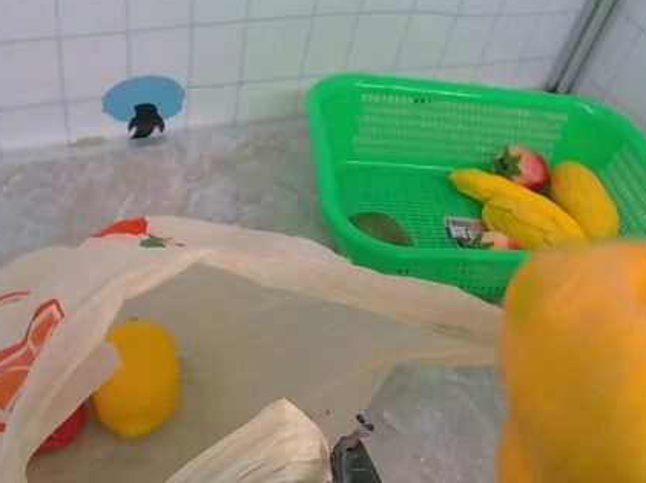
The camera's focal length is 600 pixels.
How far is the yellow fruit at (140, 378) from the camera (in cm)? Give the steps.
Real span ≈ 7.9 cm
Edge pixels: (126, 435), (154, 324)
Span in pixels = √((154 − 126)² + (435 − 324)²) = 114 px
Depth = focal length × real span / span in pixels = 600 × 7.9 / 114 = 41.6 cm
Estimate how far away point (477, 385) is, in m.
0.513
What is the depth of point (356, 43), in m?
0.730
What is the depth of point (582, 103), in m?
0.684
